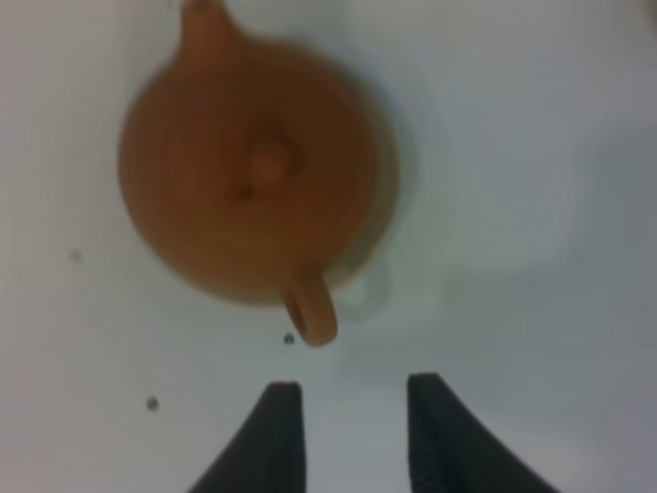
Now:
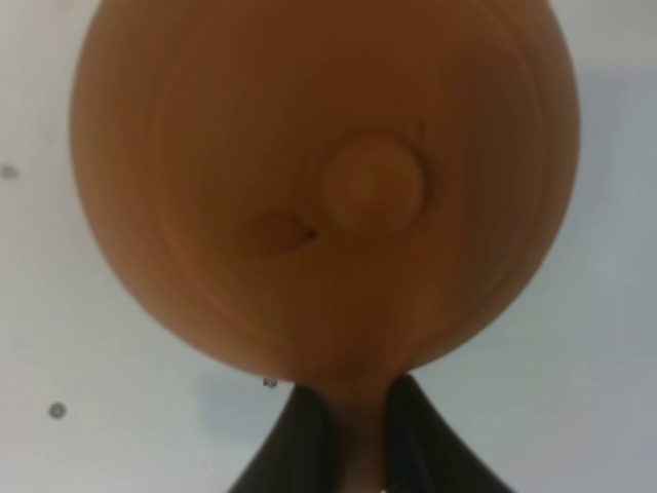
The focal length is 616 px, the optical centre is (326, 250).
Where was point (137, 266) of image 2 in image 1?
[166, 288]
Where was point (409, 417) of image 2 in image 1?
on the gripper
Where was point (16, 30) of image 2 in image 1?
[52, 166]
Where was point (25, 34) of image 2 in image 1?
[57, 167]
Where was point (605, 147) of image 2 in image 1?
[456, 108]
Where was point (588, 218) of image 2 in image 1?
[467, 159]
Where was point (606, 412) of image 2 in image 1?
[552, 297]
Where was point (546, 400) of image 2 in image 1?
[499, 301]
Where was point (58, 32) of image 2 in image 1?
[76, 159]
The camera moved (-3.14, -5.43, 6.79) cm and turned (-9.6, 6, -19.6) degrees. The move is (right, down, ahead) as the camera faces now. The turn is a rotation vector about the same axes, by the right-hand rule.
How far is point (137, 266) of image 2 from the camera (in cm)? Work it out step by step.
Same point in image 1: (166, 288)
Lens distortion: small
Corrected for the turn = (166, 288) rotated by (9.6, -6, 19.6) degrees = (108, 116)
Shift in y = 116 - 266 = -150 px
Pixels from centre = 116 - 250 = -134 px
Depth = (focal length * move down - pixels from centre * move ahead) / shift = (616 * (-5.43) - (-134) * 6.79) / (-150) = (-3344.88 - (-909.86)) / (-150) = -2435.02 / (-150) = 16.2 cm
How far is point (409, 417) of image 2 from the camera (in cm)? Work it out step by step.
Same point in image 1: it moves with the camera, so can't triangulate
Depth by eye: about 9.7 cm
